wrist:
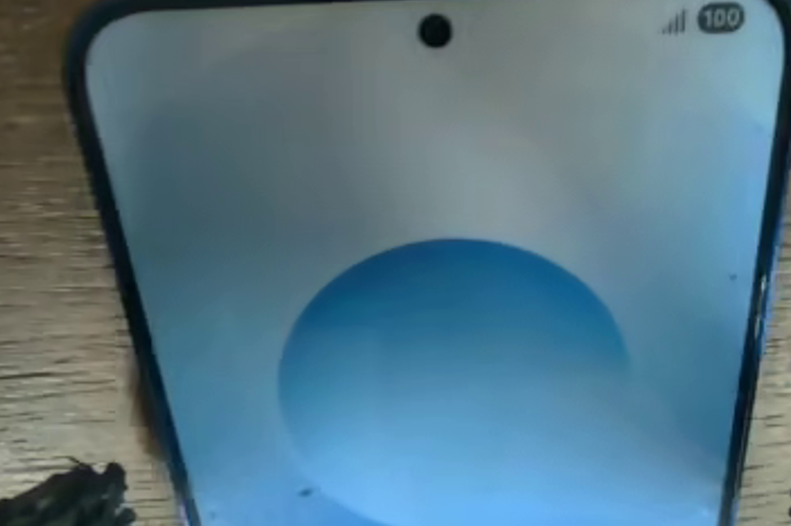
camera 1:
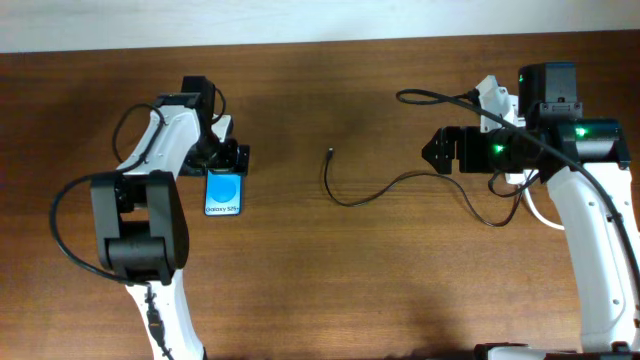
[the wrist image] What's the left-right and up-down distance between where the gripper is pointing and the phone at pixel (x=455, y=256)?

Left: 0.002 m, up: 0.036 m.

